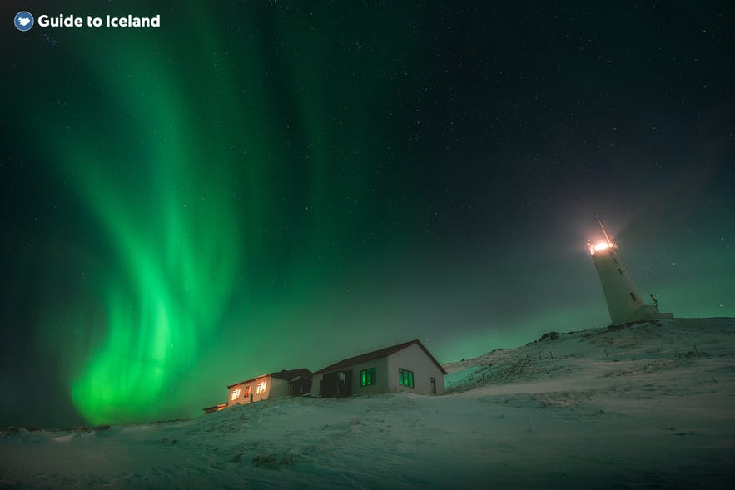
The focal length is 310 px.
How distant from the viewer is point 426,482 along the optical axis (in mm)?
6645

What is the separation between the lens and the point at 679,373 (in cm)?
1864

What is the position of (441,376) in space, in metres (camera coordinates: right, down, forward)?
(8.49, 15.07, 35.50)

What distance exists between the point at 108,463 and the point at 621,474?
14550 mm

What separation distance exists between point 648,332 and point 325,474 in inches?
1838

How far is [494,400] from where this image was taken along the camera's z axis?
1745 cm

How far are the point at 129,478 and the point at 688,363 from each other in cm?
3193

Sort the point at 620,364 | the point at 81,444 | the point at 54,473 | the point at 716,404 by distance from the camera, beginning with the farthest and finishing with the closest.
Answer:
the point at 620,364 → the point at 81,444 → the point at 716,404 → the point at 54,473

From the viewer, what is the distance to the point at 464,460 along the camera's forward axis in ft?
26.3

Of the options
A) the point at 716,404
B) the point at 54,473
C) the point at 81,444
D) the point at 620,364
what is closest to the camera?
the point at 54,473

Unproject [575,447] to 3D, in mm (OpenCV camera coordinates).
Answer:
(5516, 5362, 8211)

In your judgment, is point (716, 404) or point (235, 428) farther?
point (235, 428)

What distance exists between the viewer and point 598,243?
5506cm

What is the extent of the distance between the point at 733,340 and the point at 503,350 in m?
35.4

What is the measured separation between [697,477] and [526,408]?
386 inches

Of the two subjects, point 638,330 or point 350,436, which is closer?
point 350,436

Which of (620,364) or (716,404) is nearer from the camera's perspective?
(716,404)

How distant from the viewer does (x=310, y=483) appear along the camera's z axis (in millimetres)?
7109

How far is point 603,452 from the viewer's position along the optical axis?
24.9ft

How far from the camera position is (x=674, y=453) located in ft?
22.4

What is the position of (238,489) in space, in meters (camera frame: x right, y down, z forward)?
(-2.91, 5.52, 6.99)

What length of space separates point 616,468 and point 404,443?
19.3 ft

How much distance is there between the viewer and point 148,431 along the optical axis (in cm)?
2141
